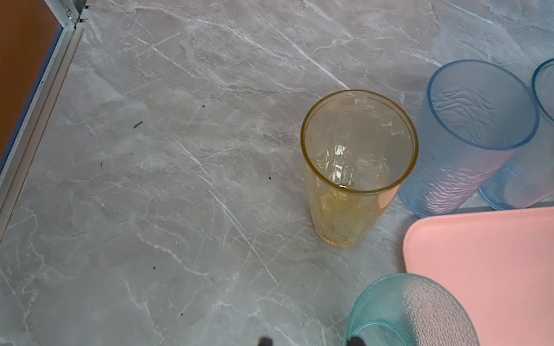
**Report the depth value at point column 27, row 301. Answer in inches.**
13.9

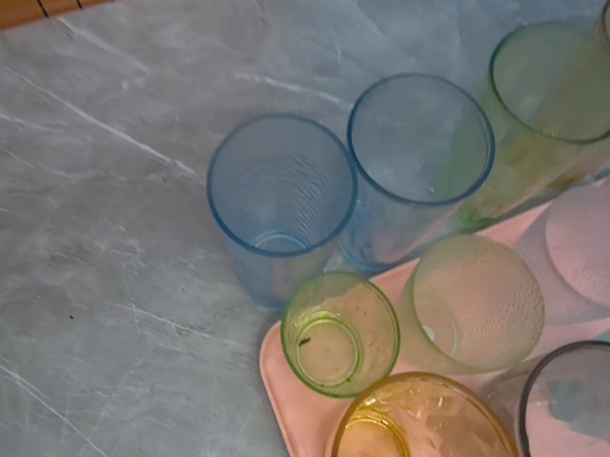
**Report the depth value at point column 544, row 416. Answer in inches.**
8.6

